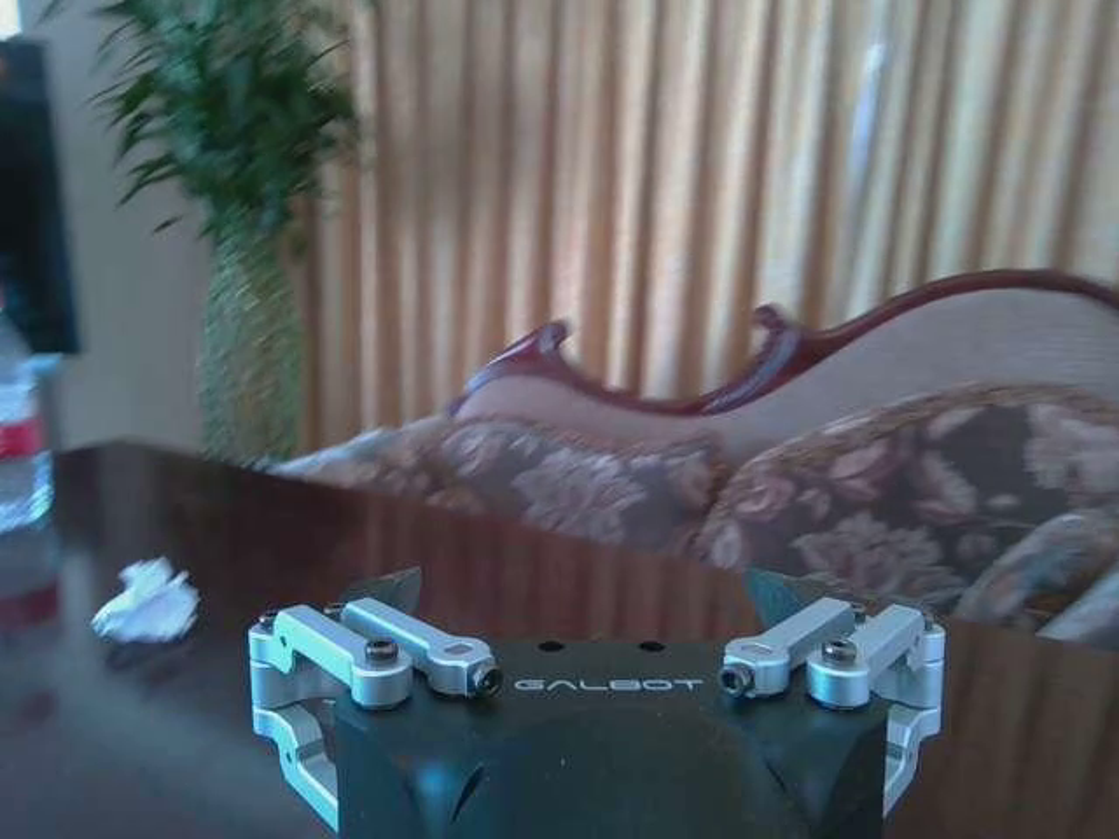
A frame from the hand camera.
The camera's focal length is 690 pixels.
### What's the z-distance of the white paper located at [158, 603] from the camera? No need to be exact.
Approx. 44 centimetres.

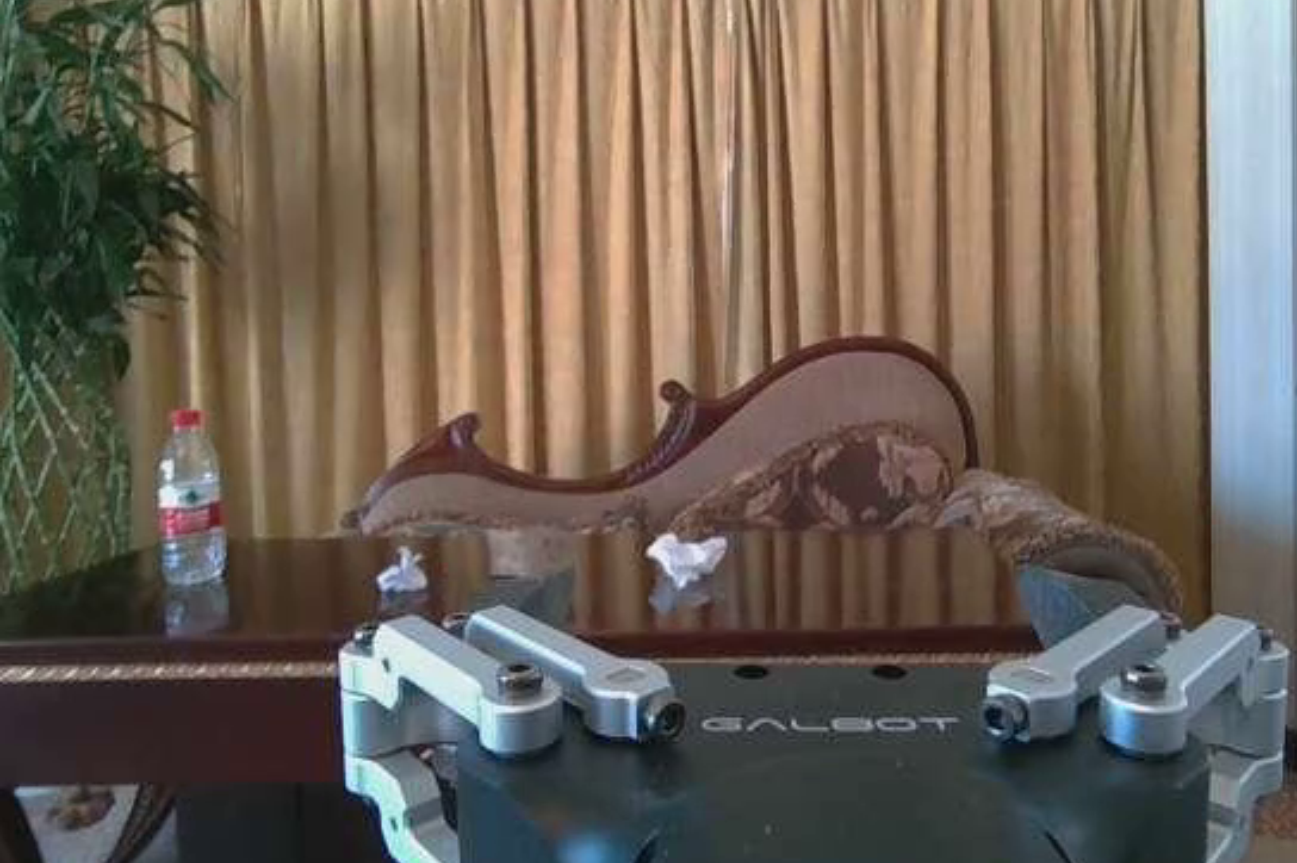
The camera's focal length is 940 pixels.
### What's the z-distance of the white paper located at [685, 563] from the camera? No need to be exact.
Approx. 110 centimetres.

